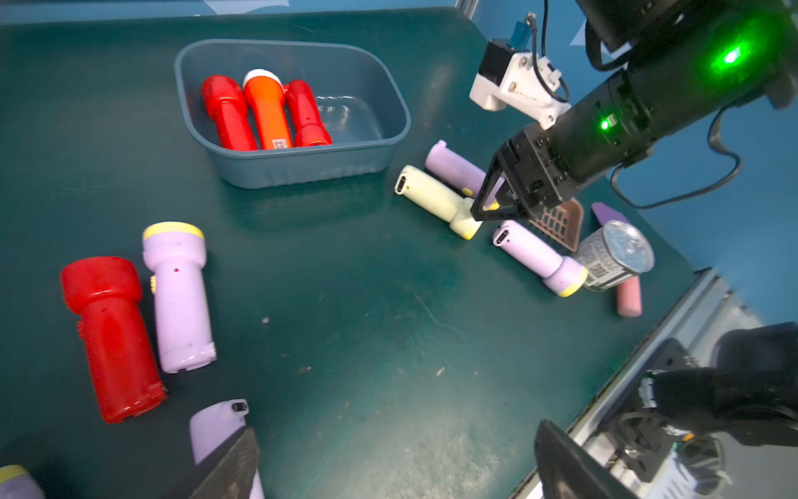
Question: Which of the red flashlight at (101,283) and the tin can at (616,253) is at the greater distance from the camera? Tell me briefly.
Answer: The tin can lies farther out.

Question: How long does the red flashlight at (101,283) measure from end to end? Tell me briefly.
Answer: That's around 0.117 m.

